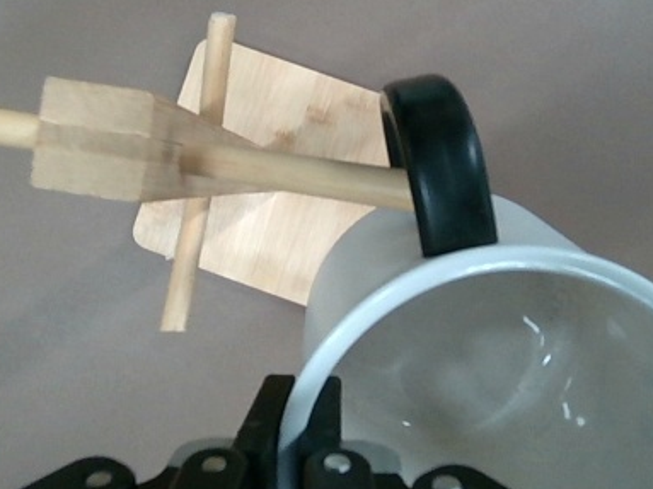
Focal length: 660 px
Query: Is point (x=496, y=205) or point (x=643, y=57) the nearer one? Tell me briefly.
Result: Point (x=496, y=205) is nearer.
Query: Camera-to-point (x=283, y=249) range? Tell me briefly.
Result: The depth is 47.8 centimetres.
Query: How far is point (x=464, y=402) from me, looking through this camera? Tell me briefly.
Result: 23.1 centimetres, roughly.
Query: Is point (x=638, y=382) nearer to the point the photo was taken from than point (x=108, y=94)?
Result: nope
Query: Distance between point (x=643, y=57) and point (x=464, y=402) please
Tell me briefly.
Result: Estimated: 35.5 centimetres.
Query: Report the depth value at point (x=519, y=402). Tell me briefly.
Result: Estimated at 22.5 centimetres.
